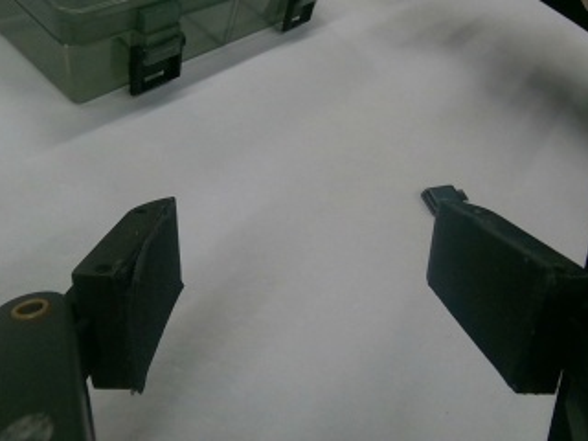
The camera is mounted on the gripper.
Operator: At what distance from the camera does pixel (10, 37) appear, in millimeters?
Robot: Approximately 169 millimeters.
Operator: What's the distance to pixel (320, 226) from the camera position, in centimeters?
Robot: Maybe 18.3 centimeters.
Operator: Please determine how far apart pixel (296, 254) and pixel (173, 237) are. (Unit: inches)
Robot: That's roughly 3.2 inches.
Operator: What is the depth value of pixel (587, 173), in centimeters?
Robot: It's roughly 30.1 centimeters from the lens.
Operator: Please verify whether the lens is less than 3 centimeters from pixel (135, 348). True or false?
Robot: False
